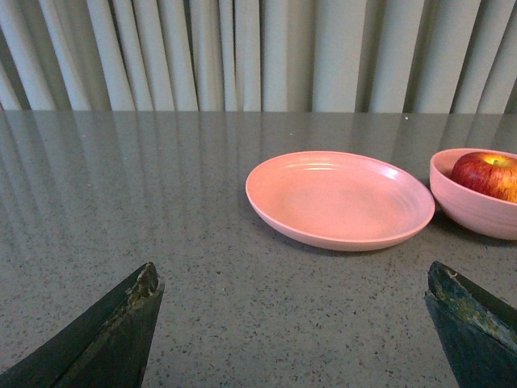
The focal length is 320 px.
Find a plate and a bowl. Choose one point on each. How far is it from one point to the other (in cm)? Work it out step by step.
Plate: at (338, 201), depth ~ 36.3 cm
Bowl: at (489, 216), depth ~ 27.4 cm
Gap in the image plane ~ 10.9 cm
Depth gap = 36.3 - 27.4 = 8.9 cm
Straight-line distance = sqrt(gap in the image plane**2 + depth gap**2) = sqrt(10.9**2 + 8.9**2) = 14.1 cm
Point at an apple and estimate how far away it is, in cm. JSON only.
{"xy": [489, 173], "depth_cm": 30.3}
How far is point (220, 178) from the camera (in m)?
0.426
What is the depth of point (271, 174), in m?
0.395
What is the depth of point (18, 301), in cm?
24.1
